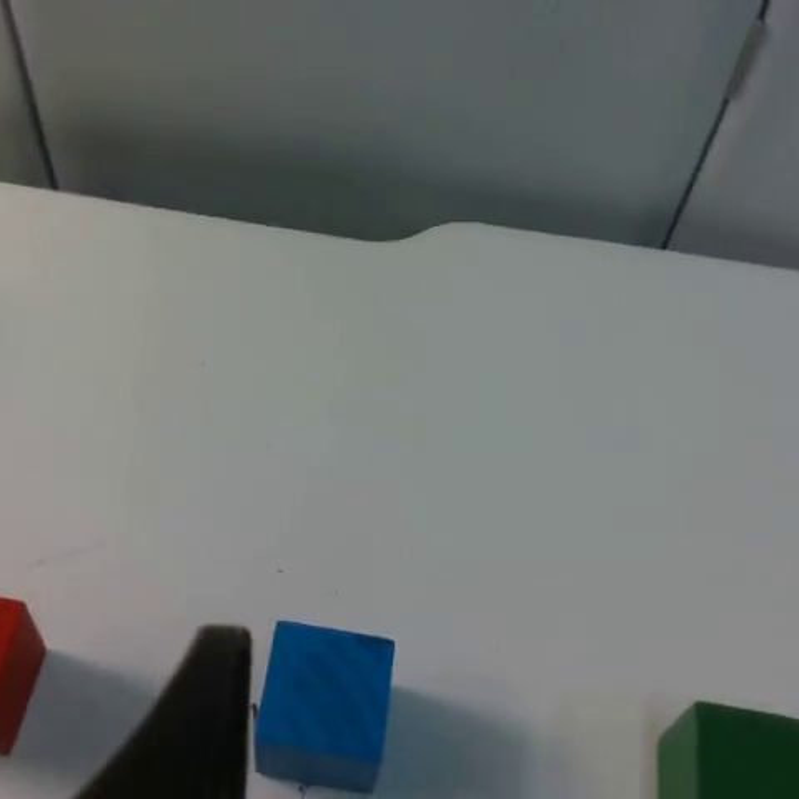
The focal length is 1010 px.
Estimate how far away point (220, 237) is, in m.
0.611
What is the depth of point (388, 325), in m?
0.572
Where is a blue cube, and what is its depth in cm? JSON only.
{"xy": [323, 706], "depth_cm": 39.2}
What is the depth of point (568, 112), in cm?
57.8
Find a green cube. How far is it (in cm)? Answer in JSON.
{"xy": [719, 753], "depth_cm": 38.4}
